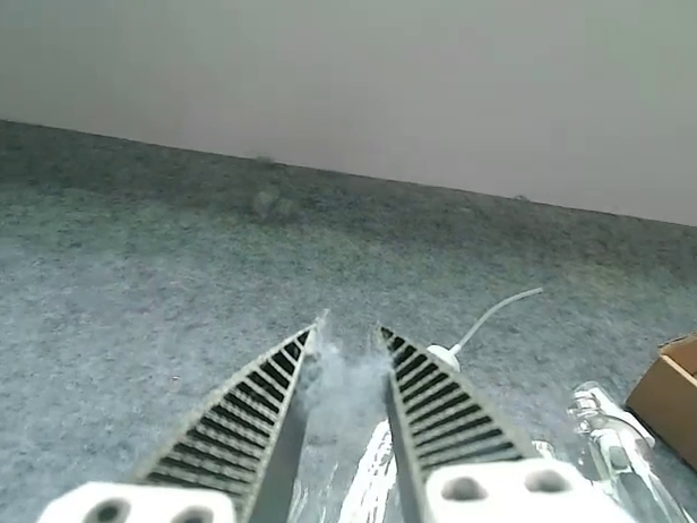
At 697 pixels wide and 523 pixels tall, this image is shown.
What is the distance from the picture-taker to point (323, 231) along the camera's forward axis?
38.9 cm

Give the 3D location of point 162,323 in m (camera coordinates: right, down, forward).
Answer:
(-0.104, 0.034, 0.285)

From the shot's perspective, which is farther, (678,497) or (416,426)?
(678,497)

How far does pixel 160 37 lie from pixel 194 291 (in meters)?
0.220

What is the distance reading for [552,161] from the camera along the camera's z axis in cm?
47.0

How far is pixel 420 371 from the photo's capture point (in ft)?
0.367

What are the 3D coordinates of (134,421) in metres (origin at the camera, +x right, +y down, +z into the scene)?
(-0.098, 0.073, 0.234)

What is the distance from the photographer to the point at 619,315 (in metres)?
0.371

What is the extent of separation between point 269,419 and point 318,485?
0.430ft

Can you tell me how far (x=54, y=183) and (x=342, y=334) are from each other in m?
0.244

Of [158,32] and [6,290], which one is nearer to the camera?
[6,290]

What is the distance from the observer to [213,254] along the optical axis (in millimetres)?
342

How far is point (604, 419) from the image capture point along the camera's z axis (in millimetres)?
279

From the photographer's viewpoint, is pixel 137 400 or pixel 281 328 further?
pixel 281 328

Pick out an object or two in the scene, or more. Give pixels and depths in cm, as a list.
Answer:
- pale wall (350, 82): 42.3 cm

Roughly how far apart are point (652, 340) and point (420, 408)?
0.319 meters

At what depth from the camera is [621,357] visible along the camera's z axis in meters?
0.334

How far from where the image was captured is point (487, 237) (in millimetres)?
426
